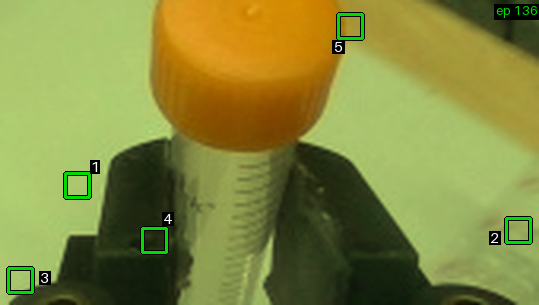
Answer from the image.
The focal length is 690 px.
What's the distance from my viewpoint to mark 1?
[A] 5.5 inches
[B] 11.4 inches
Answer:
B
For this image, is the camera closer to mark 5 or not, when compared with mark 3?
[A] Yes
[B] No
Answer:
B
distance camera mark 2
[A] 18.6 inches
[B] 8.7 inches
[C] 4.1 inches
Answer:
B
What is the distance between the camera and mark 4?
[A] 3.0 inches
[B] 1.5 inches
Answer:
A
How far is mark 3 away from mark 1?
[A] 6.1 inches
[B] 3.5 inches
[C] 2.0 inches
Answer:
C
